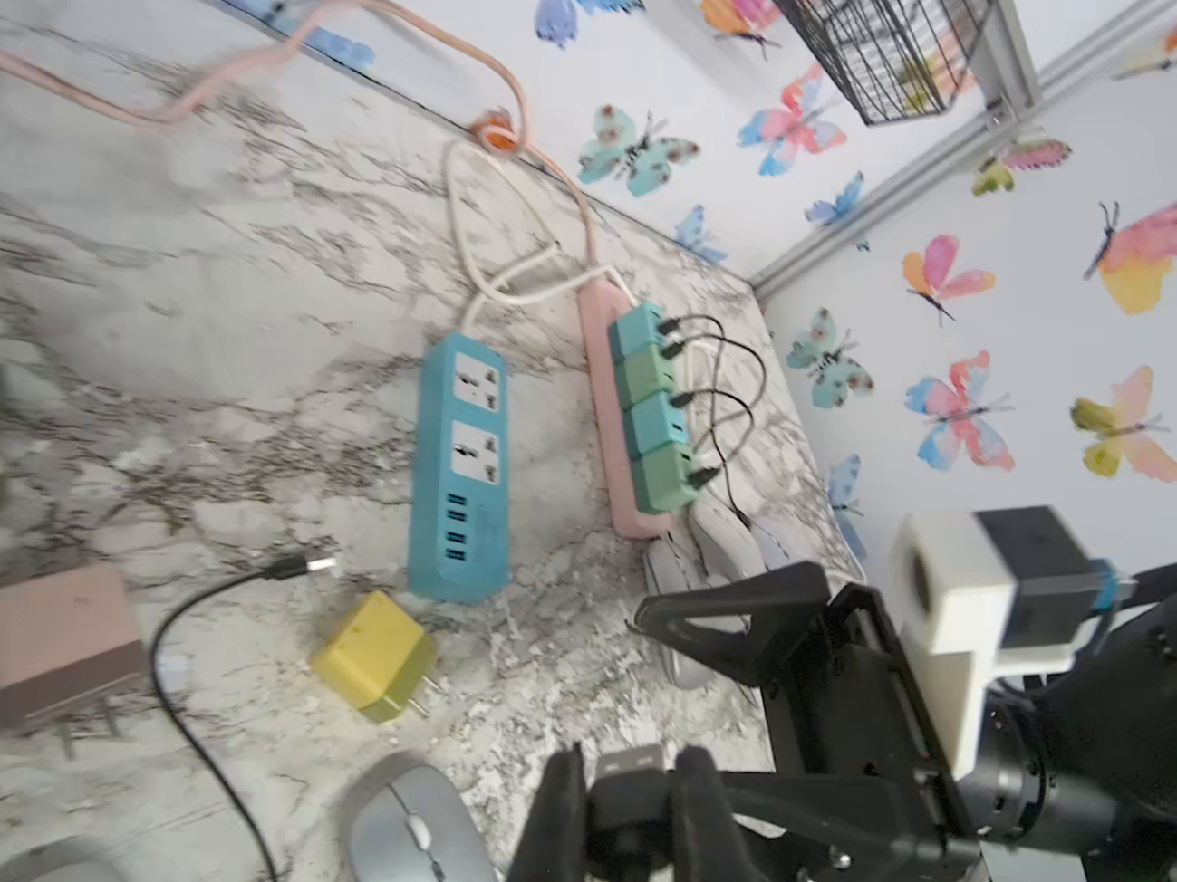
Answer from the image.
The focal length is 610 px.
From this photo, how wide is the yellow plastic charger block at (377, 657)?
1.8 in.

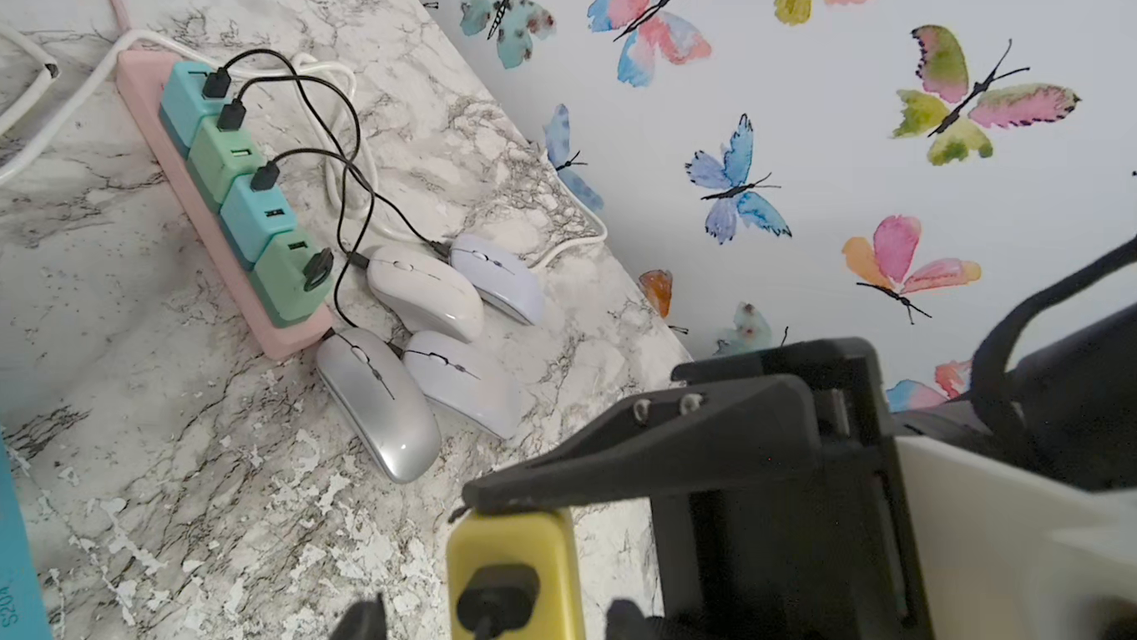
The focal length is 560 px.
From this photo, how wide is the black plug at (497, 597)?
0.6 in.

